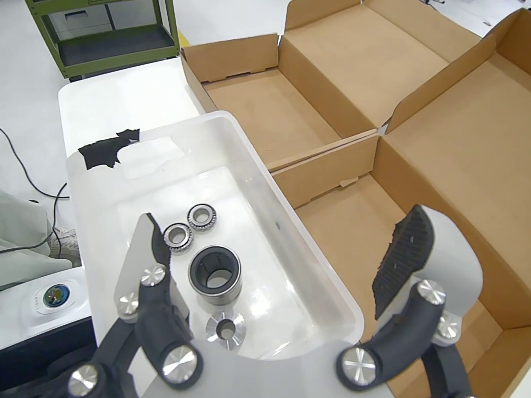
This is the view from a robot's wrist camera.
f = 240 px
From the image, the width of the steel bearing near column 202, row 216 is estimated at 3.7 cm.
